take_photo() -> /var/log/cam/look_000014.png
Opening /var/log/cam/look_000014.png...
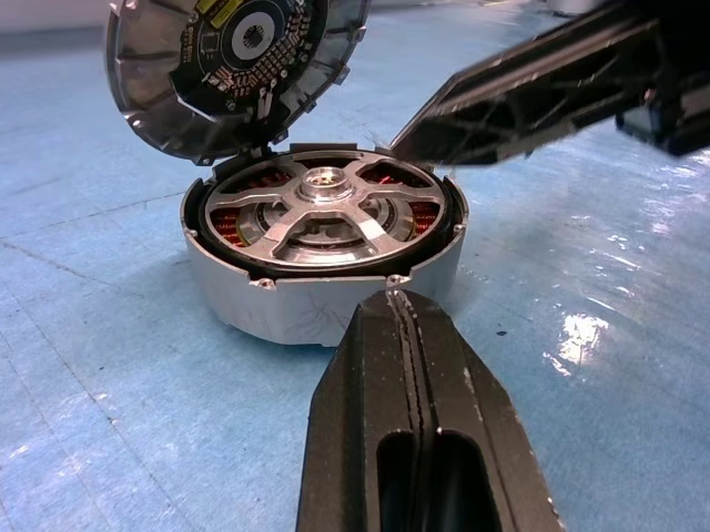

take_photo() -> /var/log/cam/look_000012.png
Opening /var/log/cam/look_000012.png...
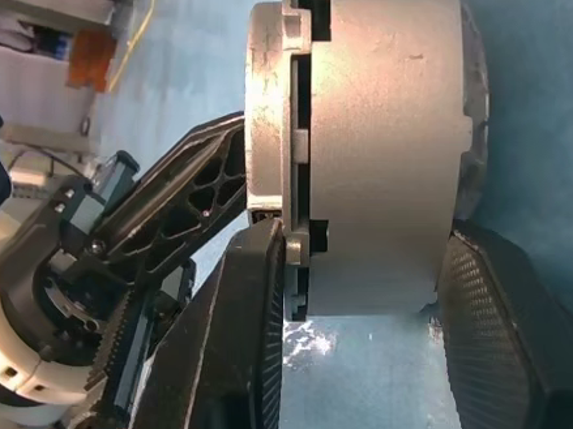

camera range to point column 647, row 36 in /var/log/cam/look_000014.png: 103 mm.
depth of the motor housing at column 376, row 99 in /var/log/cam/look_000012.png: 83 mm.
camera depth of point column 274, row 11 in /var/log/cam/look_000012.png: 96 mm.
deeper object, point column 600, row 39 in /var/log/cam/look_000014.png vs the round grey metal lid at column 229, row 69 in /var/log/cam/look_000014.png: The round grey metal lid at column 229, row 69 in /var/log/cam/look_000014.png.
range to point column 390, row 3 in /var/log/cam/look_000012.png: 85 mm.
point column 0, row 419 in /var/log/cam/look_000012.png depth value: 193 mm.
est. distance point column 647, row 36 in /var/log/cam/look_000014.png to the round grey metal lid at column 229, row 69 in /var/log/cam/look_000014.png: 116 mm.
